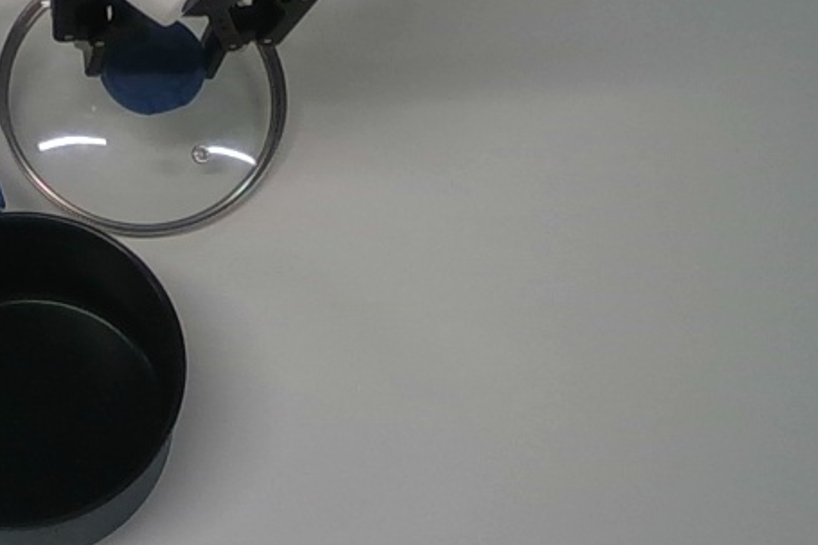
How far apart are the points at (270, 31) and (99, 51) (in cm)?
9.3
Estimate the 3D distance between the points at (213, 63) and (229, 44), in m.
0.028
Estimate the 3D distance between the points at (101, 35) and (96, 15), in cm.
1.2
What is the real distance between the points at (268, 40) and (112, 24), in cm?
8.9
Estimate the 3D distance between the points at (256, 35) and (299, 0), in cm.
4.3
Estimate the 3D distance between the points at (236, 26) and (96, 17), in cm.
7.5
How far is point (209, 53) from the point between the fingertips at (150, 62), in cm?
3.5
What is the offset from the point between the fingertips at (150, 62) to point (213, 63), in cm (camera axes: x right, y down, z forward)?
3.5, 0.3, -1.2
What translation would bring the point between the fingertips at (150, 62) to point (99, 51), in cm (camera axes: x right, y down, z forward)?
-2.6, -0.1, -3.9
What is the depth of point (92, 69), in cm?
88.6
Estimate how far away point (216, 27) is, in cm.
84.1
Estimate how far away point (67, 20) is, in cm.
83.0
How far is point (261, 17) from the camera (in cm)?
86.8
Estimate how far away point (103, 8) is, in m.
0.855
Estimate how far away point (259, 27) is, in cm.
86.5
